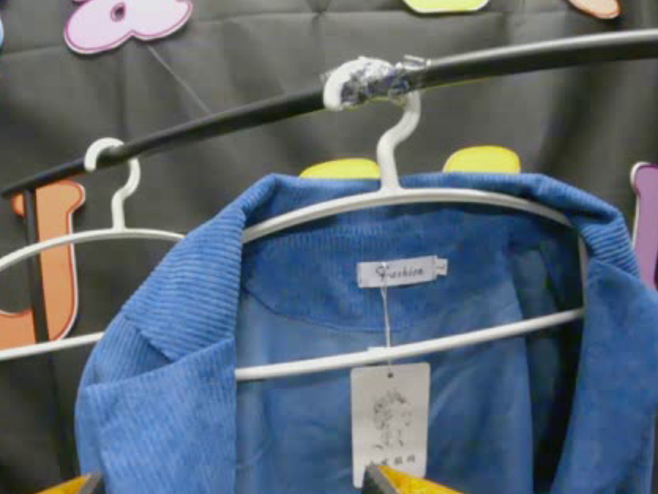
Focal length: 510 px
farther of the point at (502,201) and the point at (595,150): The point at (595,150).
nearer the camera, the point at (340,152) or the point at (393,352): The point at (393,352).
which farther the point at (450,142) vs the point at (239,333): The point at (450,142).
the point at (79,74) depth value: 685 millimetres.
straight-line distance the point at (502,201) to the point at (393,352): 114 millimetres.
